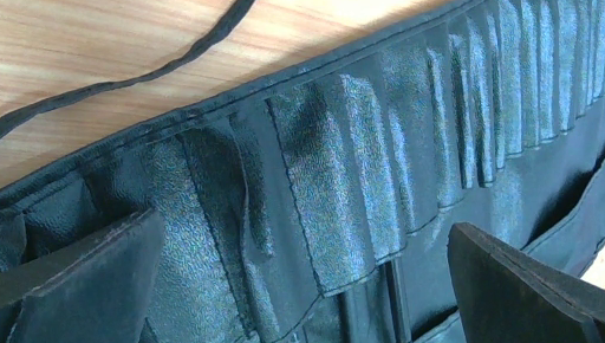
Looking at this photo, what's the depth of point column 319, row 99 in cm?
17cm
Estimate the distance between the camera and point column 66, row 140. Report lengths in cm.
13cm
Can you tell me whether point column 316, row 64 or point column 594, row 163 is closer to the camera?
Point column 316, row 64
Work out whether point column 544, row 315 or point column 506, row 173 is the more distant one.
Point column 506, row 173
From the viewpoint of this shot, is point column 132, row 211 under 9cm away? Answer yes or no.
No
